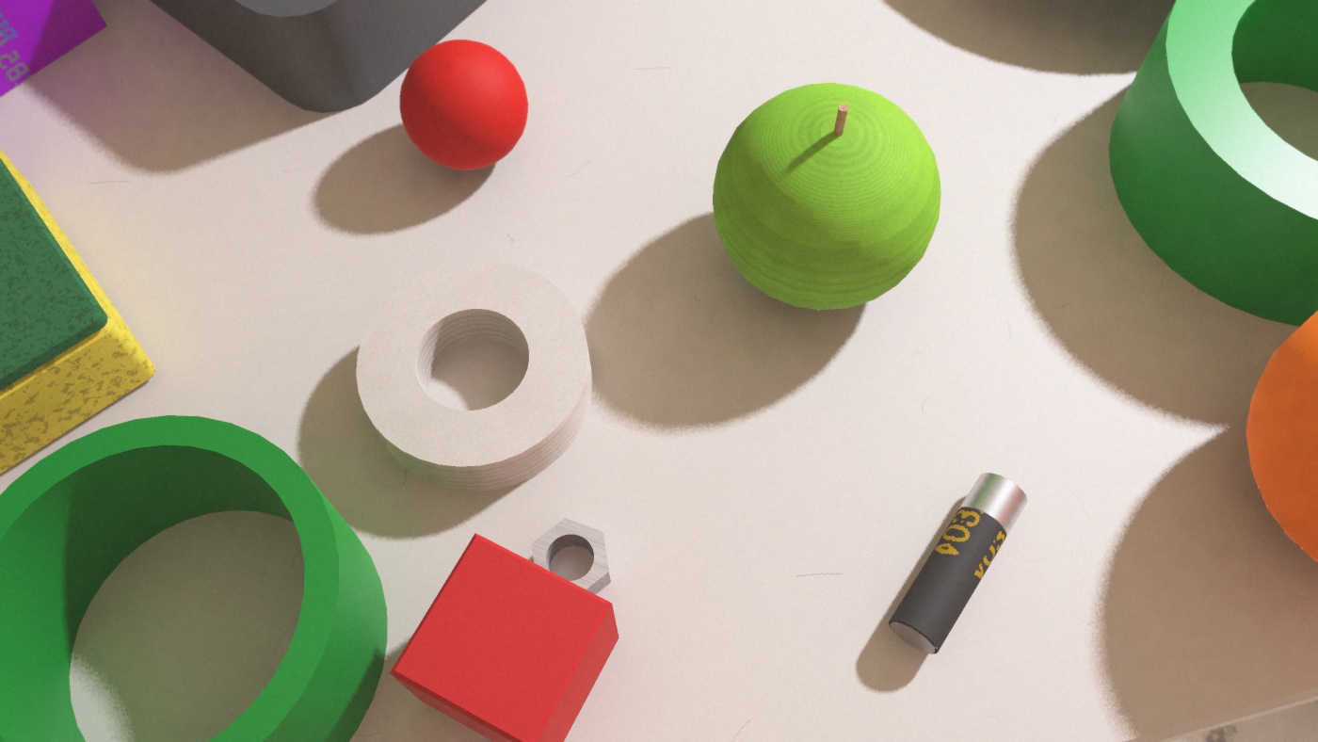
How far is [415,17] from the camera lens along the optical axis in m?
0.374

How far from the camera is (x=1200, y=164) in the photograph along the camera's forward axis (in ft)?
1.030

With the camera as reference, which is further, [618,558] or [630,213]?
[630,213]

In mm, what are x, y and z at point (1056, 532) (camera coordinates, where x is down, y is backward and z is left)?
(44, -310, -109)

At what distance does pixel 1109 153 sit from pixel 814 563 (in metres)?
0.171

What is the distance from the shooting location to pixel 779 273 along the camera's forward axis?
1.009ft

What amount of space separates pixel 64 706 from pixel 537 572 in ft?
0.429

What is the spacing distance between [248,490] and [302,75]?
0.466 ft

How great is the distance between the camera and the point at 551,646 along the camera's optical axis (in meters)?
0.260

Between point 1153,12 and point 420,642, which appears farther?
point 1153,12

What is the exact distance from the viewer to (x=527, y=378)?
1.024 ft

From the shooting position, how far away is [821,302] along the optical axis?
31.4 cm

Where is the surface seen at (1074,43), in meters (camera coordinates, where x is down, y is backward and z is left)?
(-0.112, -0.387, -0.143)

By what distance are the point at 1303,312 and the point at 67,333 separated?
348 mm

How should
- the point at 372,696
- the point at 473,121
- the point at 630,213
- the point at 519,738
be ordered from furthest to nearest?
the point at 630,213, the point at 473,121, the point at 372,696, the point at 519,738

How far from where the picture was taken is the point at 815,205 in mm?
294

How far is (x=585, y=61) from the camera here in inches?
15.22
